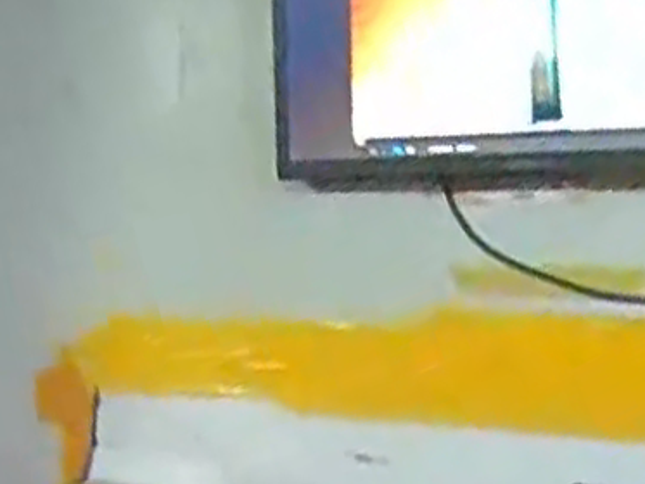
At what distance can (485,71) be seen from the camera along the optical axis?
39.89 inches

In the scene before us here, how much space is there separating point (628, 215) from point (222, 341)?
426 mm

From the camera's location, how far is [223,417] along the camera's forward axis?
1.19 m

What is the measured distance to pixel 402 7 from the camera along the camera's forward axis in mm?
1027

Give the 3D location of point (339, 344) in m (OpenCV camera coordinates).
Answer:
(0.016, 0.103, 1.130)

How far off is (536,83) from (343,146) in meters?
0.18

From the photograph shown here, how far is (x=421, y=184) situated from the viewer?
3.510 ft

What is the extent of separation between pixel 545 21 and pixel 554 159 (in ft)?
0.39

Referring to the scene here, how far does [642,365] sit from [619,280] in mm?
78

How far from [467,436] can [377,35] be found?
388 millimetres

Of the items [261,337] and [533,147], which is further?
[261,337]

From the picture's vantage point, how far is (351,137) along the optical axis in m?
1.06

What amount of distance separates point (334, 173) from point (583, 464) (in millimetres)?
351

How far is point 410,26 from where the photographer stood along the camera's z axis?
1.02 m

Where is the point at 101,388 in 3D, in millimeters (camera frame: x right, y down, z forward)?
(-249, 165, 1244)

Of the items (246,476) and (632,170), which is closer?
(632,170)

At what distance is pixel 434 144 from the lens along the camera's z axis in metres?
1.04

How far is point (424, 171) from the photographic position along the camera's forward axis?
1.06 meters

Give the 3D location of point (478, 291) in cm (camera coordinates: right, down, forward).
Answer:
(14.5, 4.7, 107.6)

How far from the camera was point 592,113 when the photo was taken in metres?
0.99
